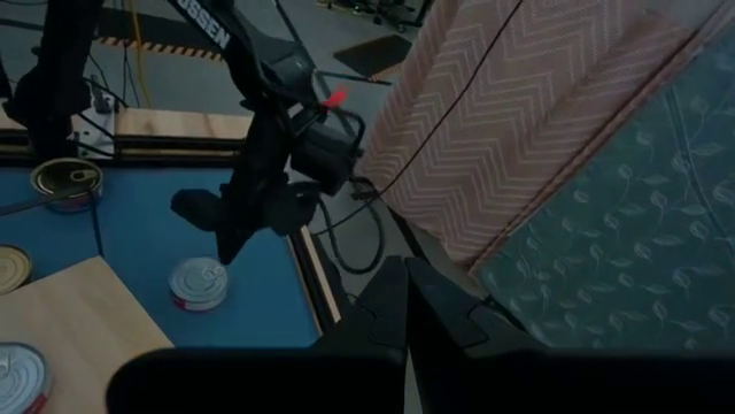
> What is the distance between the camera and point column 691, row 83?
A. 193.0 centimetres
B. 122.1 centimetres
B
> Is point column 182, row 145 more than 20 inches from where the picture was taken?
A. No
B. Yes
B
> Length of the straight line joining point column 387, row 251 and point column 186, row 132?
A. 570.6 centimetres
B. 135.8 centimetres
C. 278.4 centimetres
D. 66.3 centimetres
B
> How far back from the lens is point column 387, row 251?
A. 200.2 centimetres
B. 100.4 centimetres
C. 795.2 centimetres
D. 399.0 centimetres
A
